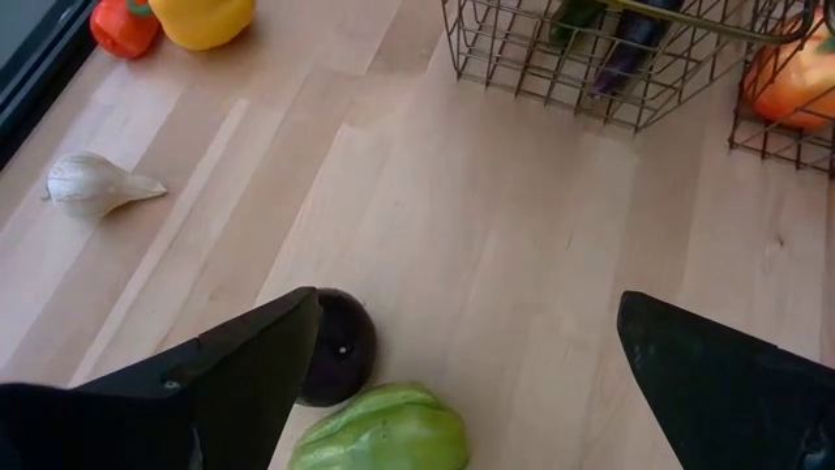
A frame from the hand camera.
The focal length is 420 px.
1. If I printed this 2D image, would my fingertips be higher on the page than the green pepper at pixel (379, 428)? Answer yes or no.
Yes
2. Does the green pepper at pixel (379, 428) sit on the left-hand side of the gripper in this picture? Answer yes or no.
Yes
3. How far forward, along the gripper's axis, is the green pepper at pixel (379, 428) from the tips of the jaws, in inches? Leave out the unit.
3.0
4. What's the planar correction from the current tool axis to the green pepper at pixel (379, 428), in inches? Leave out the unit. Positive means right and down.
[-1.3, 4.4]
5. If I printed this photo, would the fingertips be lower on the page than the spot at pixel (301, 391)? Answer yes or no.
No
